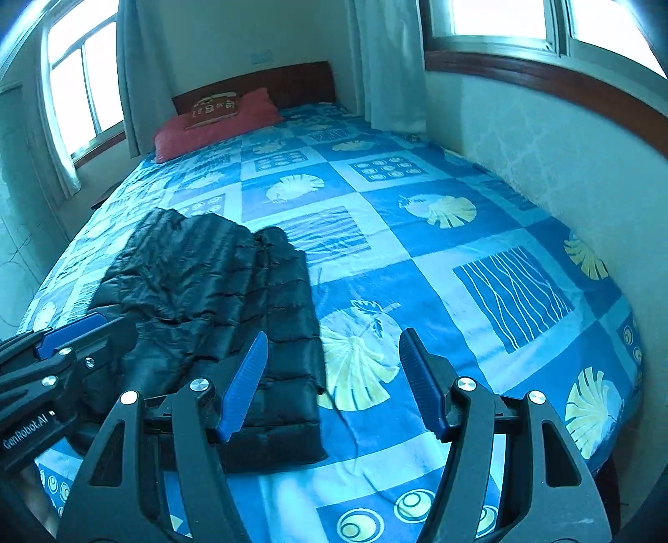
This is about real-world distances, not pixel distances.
need distance the spot at 240,376 to the spot at 516,320
Tell me briefly.

Somewhere around 0.324 meters.

Using depth, how far is the spot at 458,221 from the spot at 325,153? Tell me briefly.

approx 0.489 meters

is the spot at 240,376 closer than 0.054 meters to the camera
Answer yes or no.

no

How far back from the lens is the spot at 364,94? Tell me briefly.

Around 0.799 meters.

